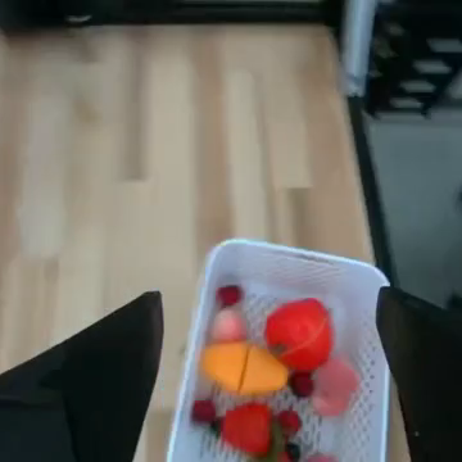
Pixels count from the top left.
Prompt: Estimate the straight-line distance from the gripper tips to the strawberry. I need it in cm.
Response: 26.2

